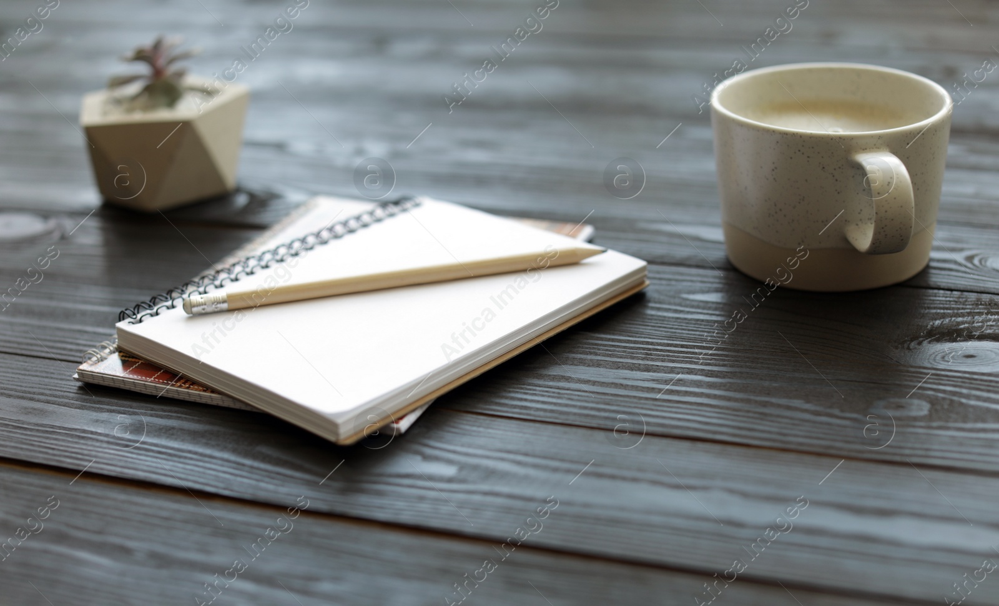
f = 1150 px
- Between the succulent plant and the pencil, which is nearer the lens?
a. the succulent plant b. the pencil
- b
- Planning a pinch grasp: is the succulent plant narrower than the 3 centimeters finger gap?
a. Yes b. No
- b
- To grasp the white speckled mug @ column 829, row 173, what opening width is needed?
a. 8.8 centimeters b. 2.0 centimeters c. 4.2 centimeters d. 1.0 centimeters
- a
